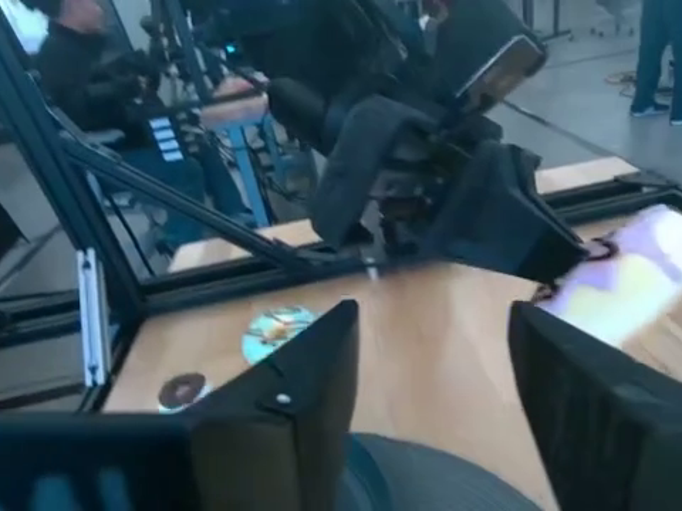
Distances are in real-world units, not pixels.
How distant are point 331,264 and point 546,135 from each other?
3.18m

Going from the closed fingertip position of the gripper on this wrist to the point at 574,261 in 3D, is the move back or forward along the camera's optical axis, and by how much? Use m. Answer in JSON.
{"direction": "forward", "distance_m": 0.083}

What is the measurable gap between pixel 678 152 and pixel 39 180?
336.7 cm

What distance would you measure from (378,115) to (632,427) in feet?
0.39

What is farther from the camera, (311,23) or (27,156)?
(27,156)

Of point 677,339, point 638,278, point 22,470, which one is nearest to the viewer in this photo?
point 22,470

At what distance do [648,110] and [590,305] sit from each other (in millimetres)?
3893

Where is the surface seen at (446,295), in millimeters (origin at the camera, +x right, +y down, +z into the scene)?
(123, 47, 523)

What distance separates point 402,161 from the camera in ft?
0.62

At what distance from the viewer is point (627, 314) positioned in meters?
0.18

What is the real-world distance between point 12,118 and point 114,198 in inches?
4.64

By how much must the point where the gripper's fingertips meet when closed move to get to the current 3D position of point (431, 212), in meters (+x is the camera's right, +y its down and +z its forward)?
(0.019, -0.038, 0.096)

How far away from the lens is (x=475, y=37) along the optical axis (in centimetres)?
20.6

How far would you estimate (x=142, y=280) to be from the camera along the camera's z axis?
0.63 m

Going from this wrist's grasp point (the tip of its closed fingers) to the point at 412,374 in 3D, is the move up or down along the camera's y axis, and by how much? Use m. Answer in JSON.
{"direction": "down", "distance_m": 0.094}

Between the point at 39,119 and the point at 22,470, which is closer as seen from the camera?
the point at 22,470

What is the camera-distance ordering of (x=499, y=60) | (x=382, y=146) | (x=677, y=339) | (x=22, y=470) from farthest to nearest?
1. (x=677, y=339)
2. (x=499, y=60)
3. (x=382, y=146)
4. (x=22, y=470)

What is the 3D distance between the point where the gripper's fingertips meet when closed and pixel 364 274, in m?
0.49

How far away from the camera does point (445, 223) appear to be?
200 mm

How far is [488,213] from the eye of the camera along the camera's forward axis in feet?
0.66

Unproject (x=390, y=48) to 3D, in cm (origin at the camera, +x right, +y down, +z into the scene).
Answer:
(2.4, -10.1, 22.3)

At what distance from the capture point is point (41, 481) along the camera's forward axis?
3.7 centimetres

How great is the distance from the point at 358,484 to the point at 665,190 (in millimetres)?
577

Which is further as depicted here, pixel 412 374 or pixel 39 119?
pixel 39 119

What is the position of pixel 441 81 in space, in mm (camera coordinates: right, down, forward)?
(48, -82, 214)

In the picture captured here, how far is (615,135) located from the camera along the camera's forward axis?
3.13 meters

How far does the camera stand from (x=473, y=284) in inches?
20.91
